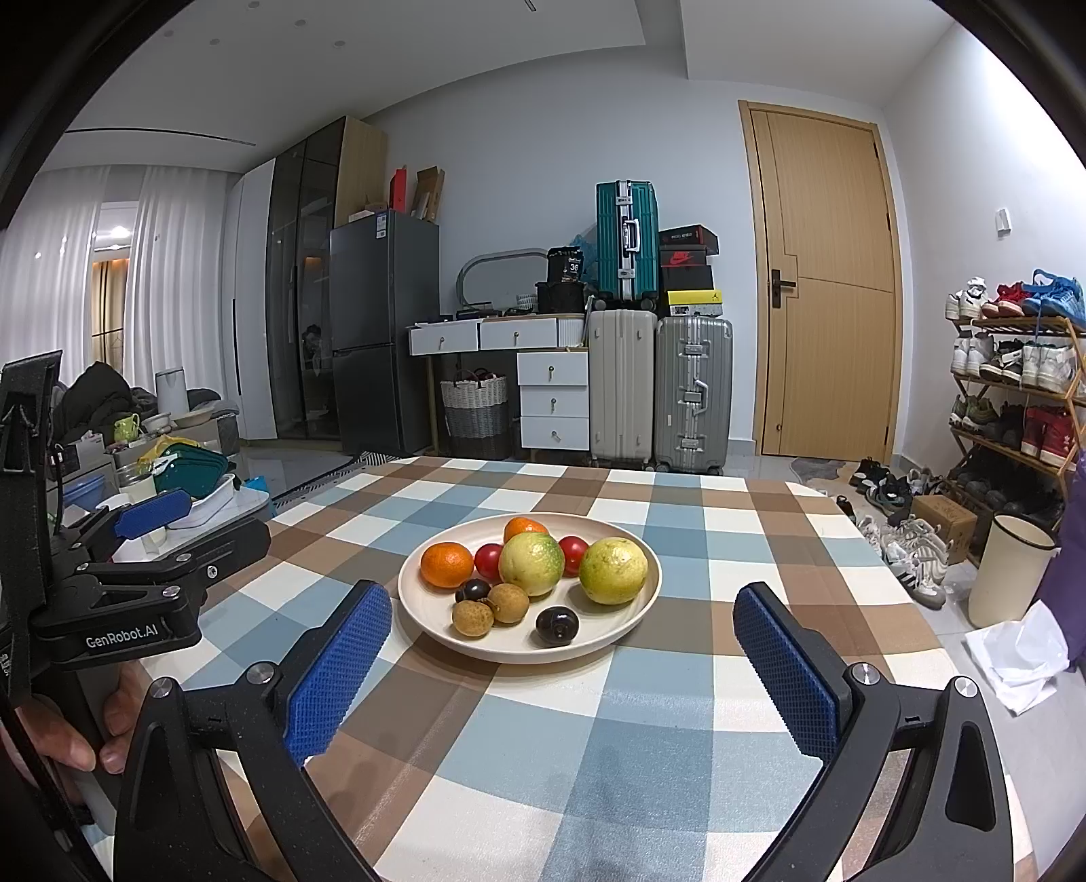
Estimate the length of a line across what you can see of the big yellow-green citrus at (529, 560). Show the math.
Physical span ≈ 4.8 cm
Endpoints: (503, 545), (561, 578)
Span in the image = √((561 - 503)² + (578 - 545)²) = 67 px
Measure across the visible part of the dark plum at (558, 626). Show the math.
Physical span ≈ 2.8 cm
Endpoints: (535, 626), (579, 626)
Span in the image = 579 - 535 = 44 px
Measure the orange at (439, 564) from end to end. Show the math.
Physical span ≈ 4.2 cm
Endpoints: (420, 562), (474, 568)
Span in the image = √((474 - 420)² + (568 - 562)²) = 54 px
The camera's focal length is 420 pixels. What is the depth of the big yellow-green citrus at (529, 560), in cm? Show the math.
Distance from the camera = focal length × physical span / span in the image = 420 × 4.8 / 67 = 30.1 cm
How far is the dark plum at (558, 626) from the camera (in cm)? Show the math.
Distance from the camera = focal length × physical span / span in the image = 420 × 2.8 / 44 = 26.7 cm
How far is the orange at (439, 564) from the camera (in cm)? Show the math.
Distance from the camera = focal length × physical span / span in the image = 420 × 4.2 / 54 = 32.7 cm
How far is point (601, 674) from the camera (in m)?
0.233
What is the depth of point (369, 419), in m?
2.265
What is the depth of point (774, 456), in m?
2.213
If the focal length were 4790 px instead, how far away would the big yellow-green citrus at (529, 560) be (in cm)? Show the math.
Distance from the camera = focal length × physical span / span in the image = 4790 × 4.8 / 67 = 343.2 cm
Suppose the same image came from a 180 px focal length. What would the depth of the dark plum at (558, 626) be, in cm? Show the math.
Distance from the camera = focal length × physical span / span in the image = 180 × 2.8 / 44 = 11.5 cm
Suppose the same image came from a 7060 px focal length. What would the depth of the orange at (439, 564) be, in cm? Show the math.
Distance from the camera = focal length × physical span / span in the image = 7060 × 4.2 / 54 = 549.1 cm
